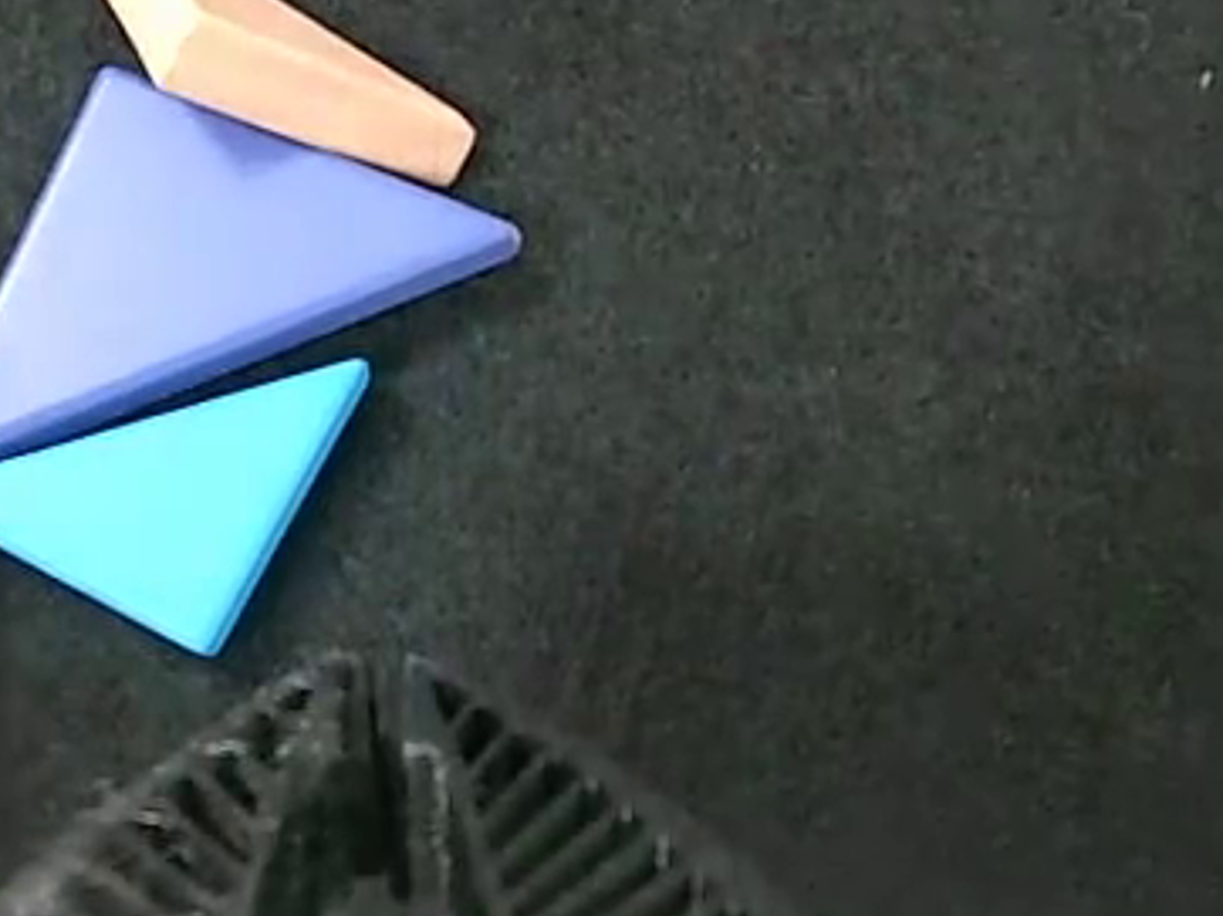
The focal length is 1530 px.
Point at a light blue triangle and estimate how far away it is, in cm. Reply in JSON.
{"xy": [163, 501], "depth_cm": 16.1}
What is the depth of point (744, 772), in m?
0.163
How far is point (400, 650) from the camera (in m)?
0.165
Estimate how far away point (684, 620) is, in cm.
16.6
